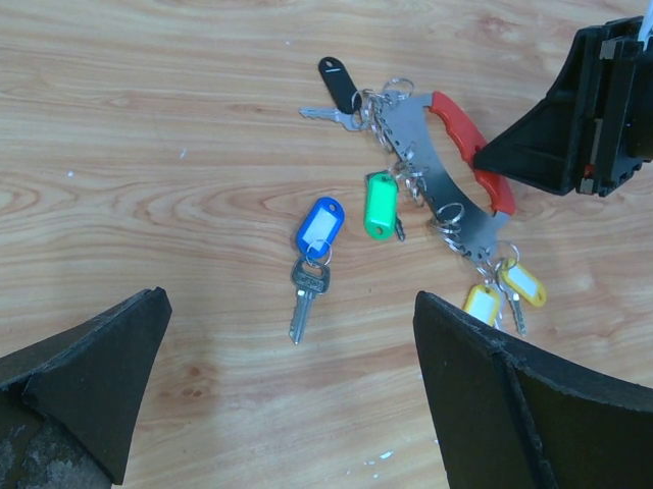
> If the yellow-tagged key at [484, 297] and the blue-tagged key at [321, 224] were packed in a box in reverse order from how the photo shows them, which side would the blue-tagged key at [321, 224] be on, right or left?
Right
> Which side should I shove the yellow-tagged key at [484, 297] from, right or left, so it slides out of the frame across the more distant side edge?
Right
